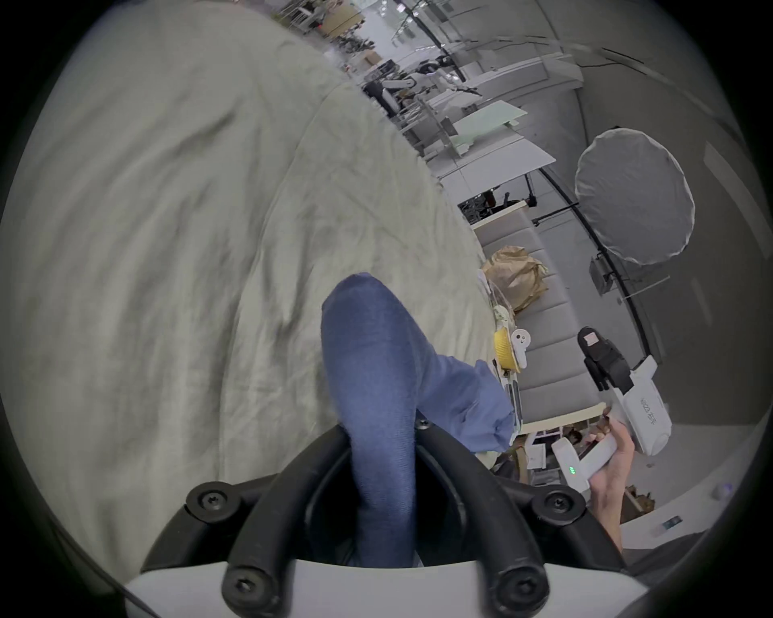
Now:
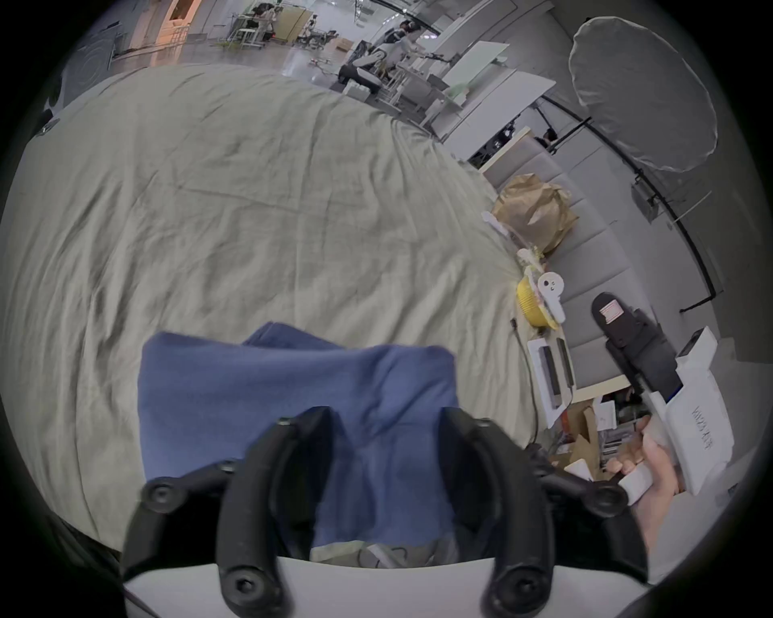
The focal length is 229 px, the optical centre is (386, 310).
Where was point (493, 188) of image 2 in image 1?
[481, 247]
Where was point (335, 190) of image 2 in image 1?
[417, 234]
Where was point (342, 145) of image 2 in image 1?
[409, 187]
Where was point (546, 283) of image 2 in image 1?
[518, 336]
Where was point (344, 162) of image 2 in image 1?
[414, 207]
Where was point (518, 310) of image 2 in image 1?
[495, 353]
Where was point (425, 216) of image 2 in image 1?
[455, 269]
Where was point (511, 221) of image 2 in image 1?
[496, 281]
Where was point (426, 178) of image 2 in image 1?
[450, 233]
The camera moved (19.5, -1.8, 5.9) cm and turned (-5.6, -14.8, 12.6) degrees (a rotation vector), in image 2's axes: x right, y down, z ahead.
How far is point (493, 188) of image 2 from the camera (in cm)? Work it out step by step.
Match in image 1: (481, 247)
Lens distortion: too large to triangulate
Depth ≈ 93.9 cm
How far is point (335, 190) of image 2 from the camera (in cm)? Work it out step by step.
Match in image 1: (417, 234)
Lens distortion: too large to triangulate
Depth ≈ 30.8 cm
